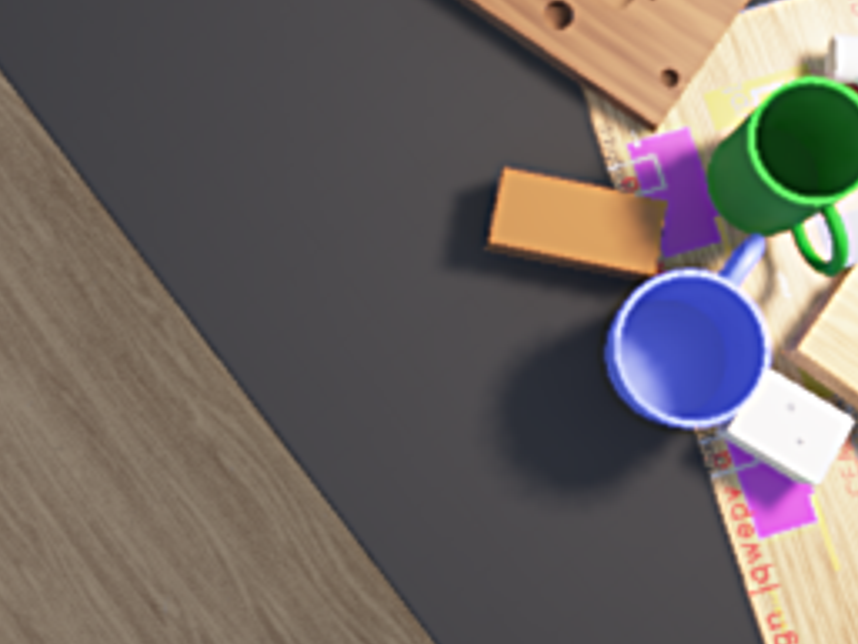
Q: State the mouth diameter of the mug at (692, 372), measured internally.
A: 3.3 in
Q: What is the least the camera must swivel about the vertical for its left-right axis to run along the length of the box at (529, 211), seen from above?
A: 11 deg
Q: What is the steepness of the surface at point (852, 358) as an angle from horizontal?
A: 1 deg
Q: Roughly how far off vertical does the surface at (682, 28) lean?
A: 90 deg
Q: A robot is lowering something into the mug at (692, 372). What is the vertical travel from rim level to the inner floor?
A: 2.9 in
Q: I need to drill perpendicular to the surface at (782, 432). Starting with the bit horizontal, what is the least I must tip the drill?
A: 89 deg
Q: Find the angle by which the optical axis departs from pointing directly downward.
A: 6 deg
